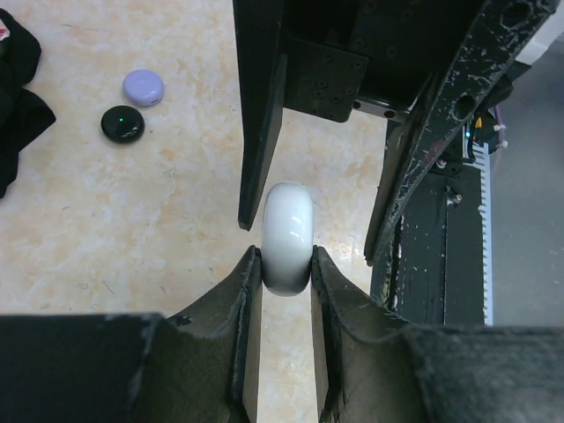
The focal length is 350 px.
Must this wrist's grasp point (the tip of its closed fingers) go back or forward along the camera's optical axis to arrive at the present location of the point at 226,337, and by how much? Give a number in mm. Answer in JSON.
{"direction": "back", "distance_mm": 86}

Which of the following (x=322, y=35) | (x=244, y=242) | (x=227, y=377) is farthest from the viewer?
(x=244, y=242)

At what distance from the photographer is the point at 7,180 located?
1.202ft

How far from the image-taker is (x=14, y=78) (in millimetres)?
383

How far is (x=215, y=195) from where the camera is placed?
414 millimetres

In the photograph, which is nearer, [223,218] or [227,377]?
[227,377]

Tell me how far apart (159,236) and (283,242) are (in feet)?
0.97

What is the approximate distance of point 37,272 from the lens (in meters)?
0.35

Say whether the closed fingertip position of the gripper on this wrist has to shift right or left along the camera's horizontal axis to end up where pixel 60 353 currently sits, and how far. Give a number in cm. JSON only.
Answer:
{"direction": "left", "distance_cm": 2.2}

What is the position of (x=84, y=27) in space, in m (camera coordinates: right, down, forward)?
(-0.275, -0.251, 0.463)

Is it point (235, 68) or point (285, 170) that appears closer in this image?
point (285, 170)

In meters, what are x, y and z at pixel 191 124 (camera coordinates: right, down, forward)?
(-0.122, -0.112, 0.441)

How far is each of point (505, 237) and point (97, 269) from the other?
0.51 meters

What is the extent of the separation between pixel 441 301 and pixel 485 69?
0.35 m

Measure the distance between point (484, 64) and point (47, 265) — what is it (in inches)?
16.17

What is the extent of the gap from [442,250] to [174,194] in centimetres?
34.0

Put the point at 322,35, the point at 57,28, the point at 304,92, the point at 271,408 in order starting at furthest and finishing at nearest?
the point at 57,28, the point at 271,408, the point at 304,92, the point at 322,35

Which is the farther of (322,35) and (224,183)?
(224,183)

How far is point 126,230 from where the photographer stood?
0.38 m

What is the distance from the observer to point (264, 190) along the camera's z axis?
42.6 centimetres

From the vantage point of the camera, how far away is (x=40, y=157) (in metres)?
0.39

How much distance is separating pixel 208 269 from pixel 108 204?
0.443ft

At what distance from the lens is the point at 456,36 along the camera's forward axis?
0.13 meters

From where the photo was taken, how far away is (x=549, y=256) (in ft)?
1.51

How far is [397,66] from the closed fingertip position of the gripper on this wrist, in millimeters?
101

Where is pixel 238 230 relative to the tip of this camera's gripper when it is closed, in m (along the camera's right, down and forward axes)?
(-0.057, 0.002, 0.255)

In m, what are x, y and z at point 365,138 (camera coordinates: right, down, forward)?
(0.110, -0.102, 0.481)
